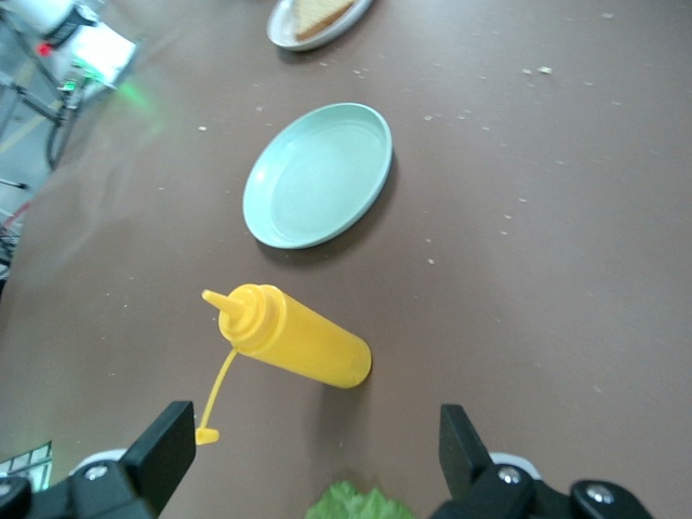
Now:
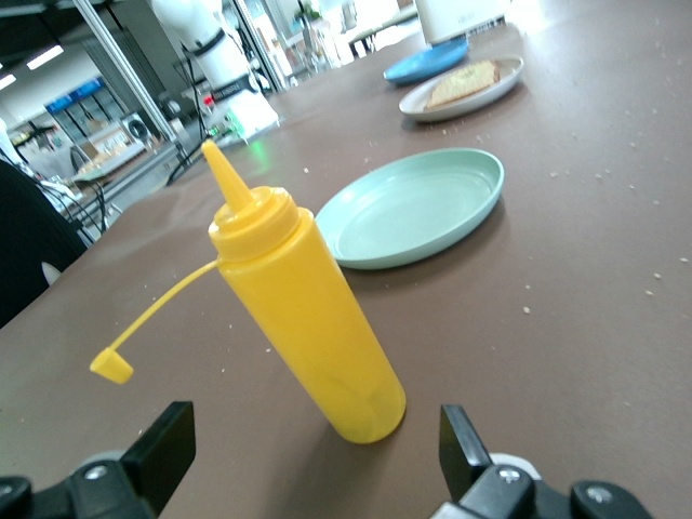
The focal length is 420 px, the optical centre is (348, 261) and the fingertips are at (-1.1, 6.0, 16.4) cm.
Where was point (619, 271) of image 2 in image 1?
[485, 217]
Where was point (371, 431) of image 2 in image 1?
[355, 381]
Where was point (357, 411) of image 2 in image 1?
[345, 376]
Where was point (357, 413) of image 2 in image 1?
[345, 377]
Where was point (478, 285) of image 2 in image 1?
[393, 245]
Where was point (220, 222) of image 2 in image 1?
[230, 330]
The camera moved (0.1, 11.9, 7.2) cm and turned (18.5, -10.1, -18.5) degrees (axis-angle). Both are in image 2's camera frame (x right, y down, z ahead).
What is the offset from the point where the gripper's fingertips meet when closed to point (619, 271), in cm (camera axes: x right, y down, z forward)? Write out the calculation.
In image 1: (485, 217)
Lens distortion: small
Corrected for the turn = (485, 217) rotated by (-18.5, 10.1, 18.5) degrees = (564, 419)
Disparity in y = 419 - 271 = 148 px
Pixels from centre = 419 - 261 = 158 px
Depth = (focal length * move down - pixels from centre * move ahead) / disparity = (420 * 11.9 - 158 * 7.2) / 148 = (4998 - 1137.6) / 148 = 3860.4 / 148 = 26.1 cm
Right of the camera ≈ 17.0 cm
Down from the camera ≈ 0.7 cm
Offset = (right, down, depth) - fingertips = (17.0, 0.7, 26.1) - (-1.1, 6.0, 16.4) = (18.1, -5.3, 9.7) cm
Would closing now pinch that exact spot? no
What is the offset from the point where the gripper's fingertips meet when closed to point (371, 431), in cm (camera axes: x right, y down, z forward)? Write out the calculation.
In image 1: (355, 381)
Lens distortion: small
Corrected for the turn = (355, 381) rotated by (-18.5, 10.1, 18.5) degrees = (366, 557)
Disparity in y = 557 - 431 = 126 px
Pixels from centre = 557 - 261 = 296 px
Depth = (focal length * move down - pixels from centre * move ahead) / disparity = (420 * 11.9 - 296 * 7.2) / 126 = (4998 - 2131.2) / 126 = 2866.8 / 126 = 22.8 cm
Right of the camera = (x - centre x) * depth / focal length = (371 - 348) * 22.8 / 420 = 1.2 cm
Down from the camera = (y - centre y) * depth / focal length = (431 - 261) * 22.8 / 420 = 9.2 cm
Offset = (right, down, depth) - fingertips = (1.2, 9.2, 22.8) - (-1.1, 6.0, 16.4) = (2.3, 3.2, 6.4) cm
Would closing now pinch that exact spot? no
